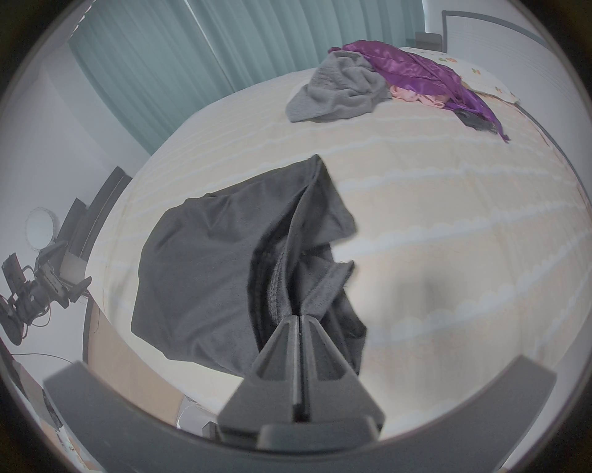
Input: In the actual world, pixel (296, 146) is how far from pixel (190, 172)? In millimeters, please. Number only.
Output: 266
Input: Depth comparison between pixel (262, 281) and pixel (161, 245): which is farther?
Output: pixel (161, 245)
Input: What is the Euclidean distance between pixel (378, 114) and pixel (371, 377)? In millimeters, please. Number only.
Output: 382
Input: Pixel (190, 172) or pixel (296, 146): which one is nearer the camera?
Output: pixel (296, 146)
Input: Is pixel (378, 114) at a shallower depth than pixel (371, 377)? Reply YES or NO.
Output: NO
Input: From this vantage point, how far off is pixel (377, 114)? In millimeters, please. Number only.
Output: 237
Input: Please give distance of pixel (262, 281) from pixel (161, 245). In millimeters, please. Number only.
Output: 176
